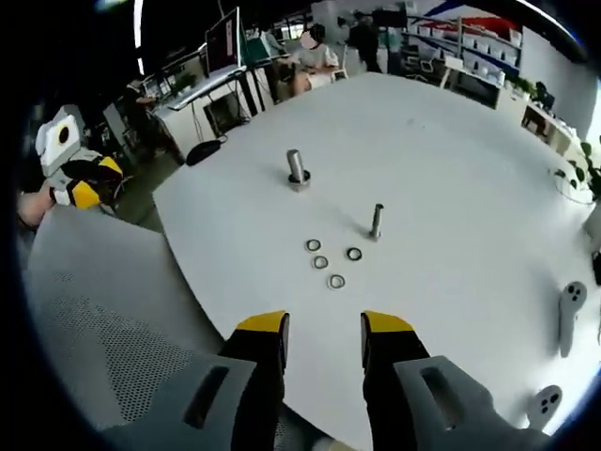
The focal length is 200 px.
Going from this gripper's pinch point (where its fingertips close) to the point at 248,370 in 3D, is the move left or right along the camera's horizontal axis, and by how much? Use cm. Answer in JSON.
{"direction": "left", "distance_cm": 3.5}

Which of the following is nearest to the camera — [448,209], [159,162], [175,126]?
[448,209]

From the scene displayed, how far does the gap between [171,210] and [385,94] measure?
746mm

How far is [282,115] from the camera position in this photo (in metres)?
0.53

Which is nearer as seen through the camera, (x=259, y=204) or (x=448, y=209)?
(x=448, y=209)

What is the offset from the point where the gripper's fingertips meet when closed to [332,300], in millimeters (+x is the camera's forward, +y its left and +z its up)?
(78, -7, -25)

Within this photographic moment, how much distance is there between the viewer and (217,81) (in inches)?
16.73

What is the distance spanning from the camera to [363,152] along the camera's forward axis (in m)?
0.35

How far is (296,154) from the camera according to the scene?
266 millimetres

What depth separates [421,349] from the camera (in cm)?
6.3

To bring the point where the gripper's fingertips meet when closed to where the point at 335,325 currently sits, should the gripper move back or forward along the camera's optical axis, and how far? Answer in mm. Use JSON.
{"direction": "forward", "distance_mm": 61}

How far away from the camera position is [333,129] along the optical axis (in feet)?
1.39

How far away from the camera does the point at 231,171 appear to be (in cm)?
38.1

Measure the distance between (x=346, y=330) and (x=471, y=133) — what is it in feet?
1.90

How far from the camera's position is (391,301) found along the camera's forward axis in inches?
7.68

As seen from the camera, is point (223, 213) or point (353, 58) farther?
point (353, 58)

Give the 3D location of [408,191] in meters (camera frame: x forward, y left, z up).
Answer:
(0.283, -0.143, 0.055)

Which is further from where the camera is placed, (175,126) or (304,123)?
(175,126)

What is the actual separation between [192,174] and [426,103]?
0.75 metres

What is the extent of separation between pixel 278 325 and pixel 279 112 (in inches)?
24.56

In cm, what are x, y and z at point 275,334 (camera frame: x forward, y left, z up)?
(7.9, 1.8, -4.9)

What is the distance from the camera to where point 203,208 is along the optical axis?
32.7 cm

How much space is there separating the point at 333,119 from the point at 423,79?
15.014 feet

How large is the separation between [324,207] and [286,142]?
21.9cm

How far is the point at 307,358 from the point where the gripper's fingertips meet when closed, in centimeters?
9.3

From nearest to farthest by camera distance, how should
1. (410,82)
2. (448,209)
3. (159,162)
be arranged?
(448,209)
(410,82)
(159,162)

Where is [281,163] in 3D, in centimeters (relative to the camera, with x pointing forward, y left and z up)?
(36.5, 6.7, 12.0)
